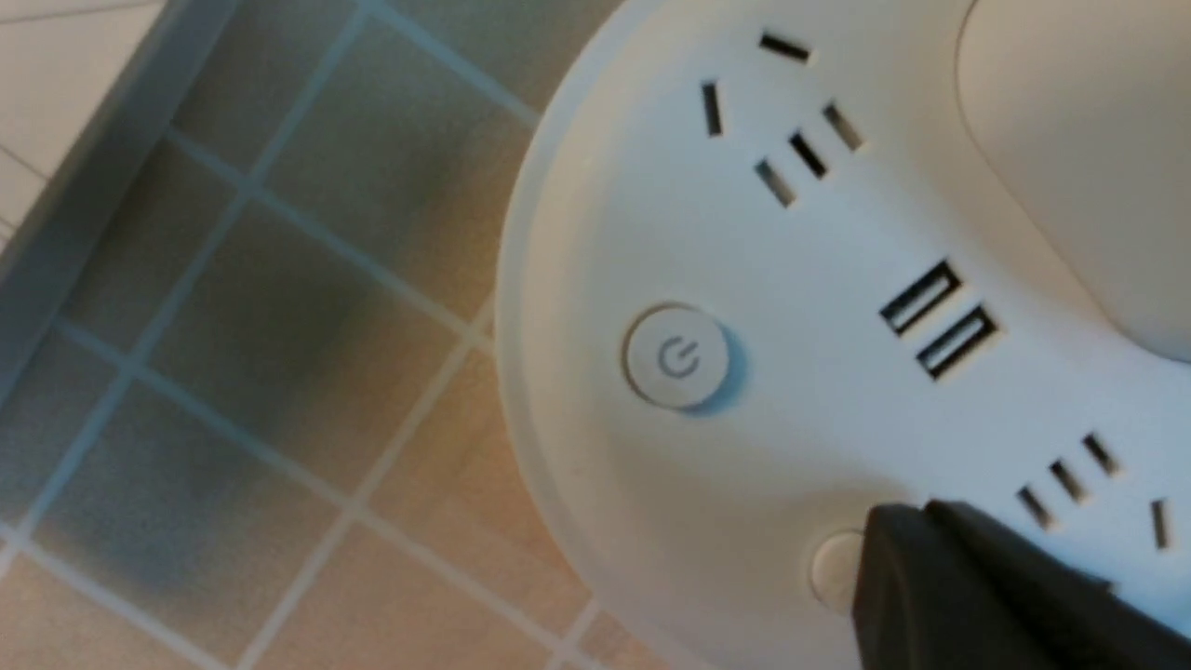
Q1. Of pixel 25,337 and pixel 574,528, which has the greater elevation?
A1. pixel 574,528

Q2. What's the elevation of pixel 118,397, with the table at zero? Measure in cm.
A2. 0.0

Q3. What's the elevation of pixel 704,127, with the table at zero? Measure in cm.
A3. 3.0

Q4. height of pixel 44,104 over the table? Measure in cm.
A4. 3.6

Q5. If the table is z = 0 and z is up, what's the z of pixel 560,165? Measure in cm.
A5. 2.8

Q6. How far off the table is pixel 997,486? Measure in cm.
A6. 3.1

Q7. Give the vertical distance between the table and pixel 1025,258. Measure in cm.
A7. 3.1

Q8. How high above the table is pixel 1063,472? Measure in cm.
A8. 3.1

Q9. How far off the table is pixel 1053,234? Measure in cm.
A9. 3.3

